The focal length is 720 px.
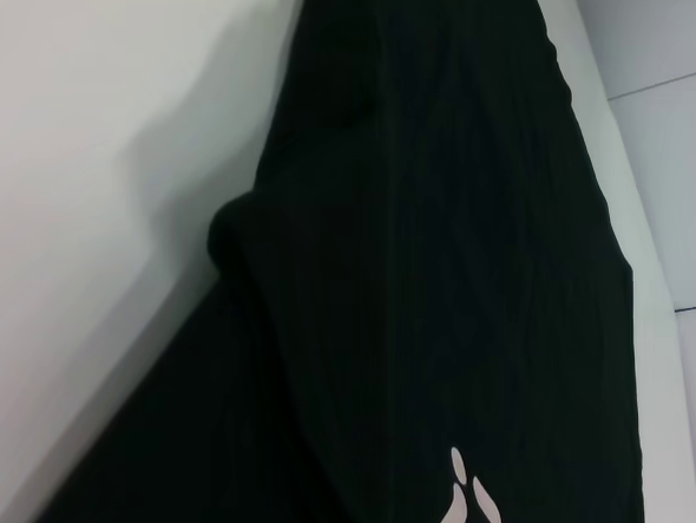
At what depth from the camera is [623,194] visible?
85.3 cm

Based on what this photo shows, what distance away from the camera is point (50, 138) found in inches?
5.27

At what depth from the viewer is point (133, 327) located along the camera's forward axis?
0.467ft

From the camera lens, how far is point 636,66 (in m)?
0.890

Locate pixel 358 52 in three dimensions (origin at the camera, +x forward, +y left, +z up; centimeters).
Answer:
(23.2, -0.3, 6.7)

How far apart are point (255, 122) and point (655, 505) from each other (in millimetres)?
577

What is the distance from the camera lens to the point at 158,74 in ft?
0.541

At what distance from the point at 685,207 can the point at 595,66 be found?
0.262 metres

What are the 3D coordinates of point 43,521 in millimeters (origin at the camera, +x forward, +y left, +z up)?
(116, 49, -42)

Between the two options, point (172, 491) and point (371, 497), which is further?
point (371, 497)

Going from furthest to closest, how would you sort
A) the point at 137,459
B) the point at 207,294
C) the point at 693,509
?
the point at 693,509, the point at 207,294, the point at 137,459

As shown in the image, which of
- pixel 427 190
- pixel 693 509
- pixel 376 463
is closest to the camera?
pixel 376 463

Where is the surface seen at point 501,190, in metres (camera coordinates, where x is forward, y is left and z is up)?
(0.391, -0.083, 0.038)

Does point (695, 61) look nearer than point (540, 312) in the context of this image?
No

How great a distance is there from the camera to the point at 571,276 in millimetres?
498

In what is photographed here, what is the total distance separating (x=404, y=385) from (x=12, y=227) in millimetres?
143

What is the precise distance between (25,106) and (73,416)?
0.056 m

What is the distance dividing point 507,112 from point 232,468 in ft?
1.089

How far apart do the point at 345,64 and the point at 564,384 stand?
0.902 feet

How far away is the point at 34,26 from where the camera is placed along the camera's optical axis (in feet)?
0.446

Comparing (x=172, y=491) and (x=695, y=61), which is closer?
(x=172, y=491)

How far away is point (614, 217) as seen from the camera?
2.436ft

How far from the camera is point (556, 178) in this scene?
1.692ft
